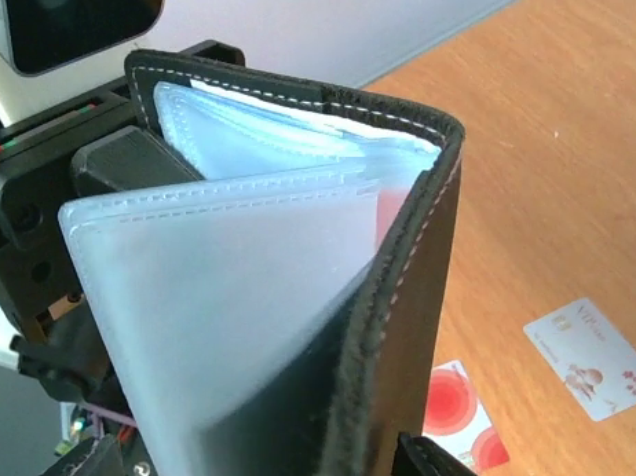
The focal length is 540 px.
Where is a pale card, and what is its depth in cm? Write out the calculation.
Location: (595, 358)
Edges: (557, 310), (633, 406)
Size in the image = √((633 - 557)² + (406 - 310)²) = 122 px
Real size ≈ 8.4 cm
Depth = focal length × real size / size in the image = 540 × 8.4 / 122 = 37.2 cm
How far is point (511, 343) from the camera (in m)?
0.422
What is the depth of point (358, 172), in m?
0.096
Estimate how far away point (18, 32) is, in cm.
10.9
